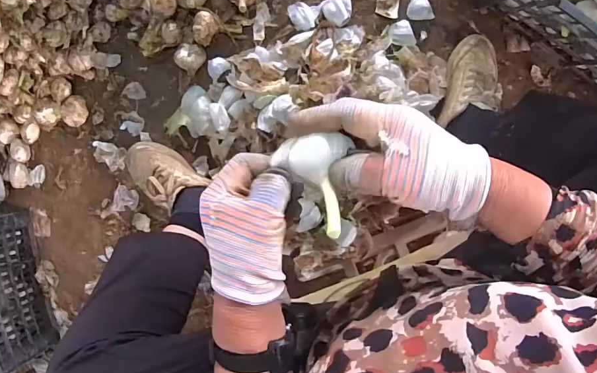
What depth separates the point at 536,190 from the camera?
28.8 cm

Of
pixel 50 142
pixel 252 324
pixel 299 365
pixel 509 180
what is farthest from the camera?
pixel 50 142

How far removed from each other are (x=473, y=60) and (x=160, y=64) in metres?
0.562

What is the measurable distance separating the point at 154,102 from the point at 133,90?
53 mm

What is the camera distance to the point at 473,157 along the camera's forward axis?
28.9cm

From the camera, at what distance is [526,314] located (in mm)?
229

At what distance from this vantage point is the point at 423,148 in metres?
0.284

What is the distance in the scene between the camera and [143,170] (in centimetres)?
68.0

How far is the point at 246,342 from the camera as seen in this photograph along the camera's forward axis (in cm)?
33.1

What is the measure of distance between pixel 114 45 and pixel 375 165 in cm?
63.9

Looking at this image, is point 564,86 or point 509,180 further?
point 564,86

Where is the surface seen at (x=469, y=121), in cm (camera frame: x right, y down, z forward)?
(26.4, -9.8, 58.5)

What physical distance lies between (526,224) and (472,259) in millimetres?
85

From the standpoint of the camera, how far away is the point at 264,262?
0.327 meters

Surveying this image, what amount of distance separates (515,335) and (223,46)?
2.044 ft

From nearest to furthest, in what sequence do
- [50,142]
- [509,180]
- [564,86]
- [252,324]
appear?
[509,180] → [252,324] → [564,86] → [50,142]

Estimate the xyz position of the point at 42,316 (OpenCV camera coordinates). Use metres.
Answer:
(-0.578, 0.308, 0.747)

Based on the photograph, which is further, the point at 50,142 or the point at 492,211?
the point at 50,142

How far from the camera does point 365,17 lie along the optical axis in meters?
0.654

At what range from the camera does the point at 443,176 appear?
0.286 metres

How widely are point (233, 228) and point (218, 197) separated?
0.028 meters

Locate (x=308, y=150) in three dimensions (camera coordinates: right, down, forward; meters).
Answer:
(0.008, -0.029, 0.323)
